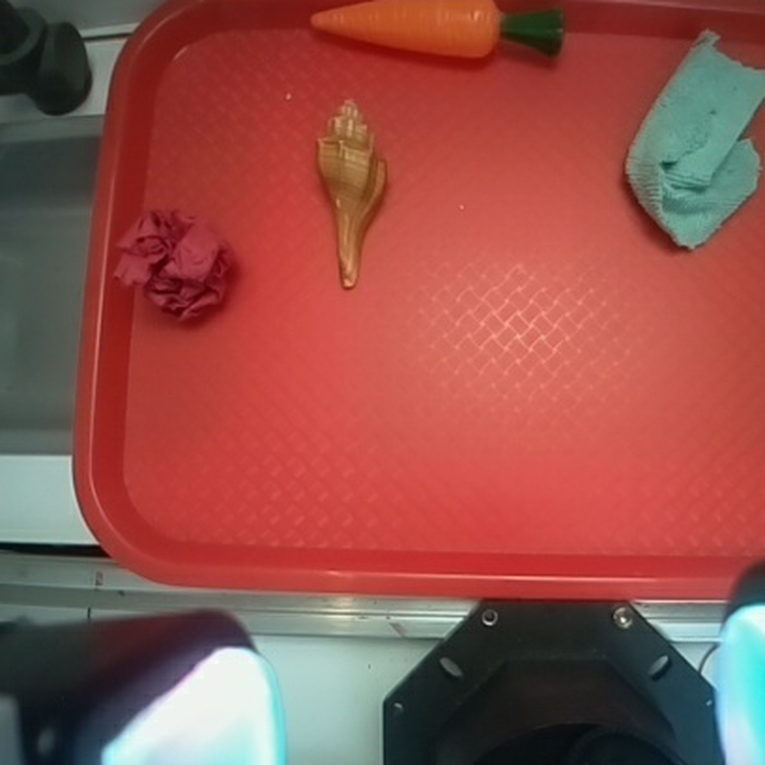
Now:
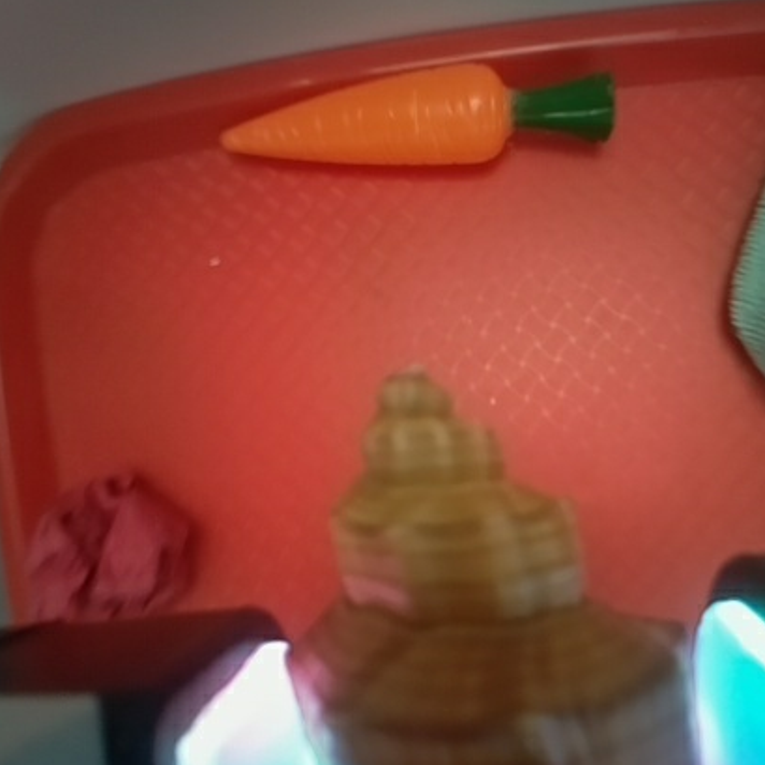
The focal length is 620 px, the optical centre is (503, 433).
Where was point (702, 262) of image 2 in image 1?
[612, 142]
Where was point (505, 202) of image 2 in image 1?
[488, 88]
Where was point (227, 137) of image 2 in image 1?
[315, 18]
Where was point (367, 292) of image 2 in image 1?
[388, 129]
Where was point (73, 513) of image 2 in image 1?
[161, 221]
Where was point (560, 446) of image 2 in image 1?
[502, 243]
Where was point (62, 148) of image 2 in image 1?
[201, 10]
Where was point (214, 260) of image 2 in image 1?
[288, 96]
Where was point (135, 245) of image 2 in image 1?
[235, 80]
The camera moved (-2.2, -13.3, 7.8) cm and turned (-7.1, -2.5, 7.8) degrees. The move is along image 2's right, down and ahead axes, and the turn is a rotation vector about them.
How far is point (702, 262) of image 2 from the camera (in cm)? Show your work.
Match in image 1: (612, 142)
Lens distortion: small
Without the rotation = (612, 142) rotated by (7.1, 2.5, -7.8) degrees = (600, 24)
Parallax in y = 24 - 262 = -238 px
Pixels from centre = 24 - 433 = -409 px
Depth = (focal length × move down - pixels from centre × move ahead) / parallax = (620 × (-13.3) - (-409) × 7.8) / (-238) = (-8246 - (-3190.2)) / (-238) = -5055.8 / (-238) = 21.2 cm
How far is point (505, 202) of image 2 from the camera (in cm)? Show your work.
Match in image 1: (488, 88)
Lens distortion: too large to triangulate
Depth by eye ≈ 20.5 cm
